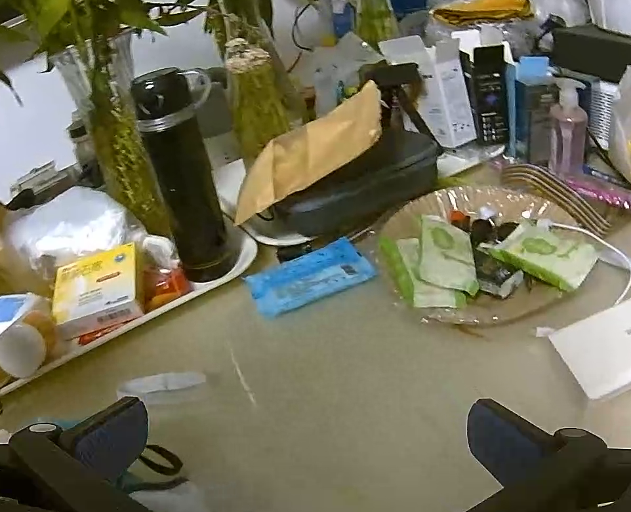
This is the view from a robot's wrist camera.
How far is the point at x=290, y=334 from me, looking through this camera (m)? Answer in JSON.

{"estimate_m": 0.474}

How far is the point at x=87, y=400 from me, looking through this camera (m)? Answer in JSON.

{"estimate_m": 0.433}

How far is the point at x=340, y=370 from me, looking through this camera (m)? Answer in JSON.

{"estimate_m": 0.427}

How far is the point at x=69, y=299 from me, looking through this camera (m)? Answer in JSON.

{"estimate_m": 0.521}

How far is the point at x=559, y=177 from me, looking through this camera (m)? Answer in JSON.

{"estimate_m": 0.567}

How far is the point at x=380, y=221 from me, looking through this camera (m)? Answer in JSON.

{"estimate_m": 0.583}

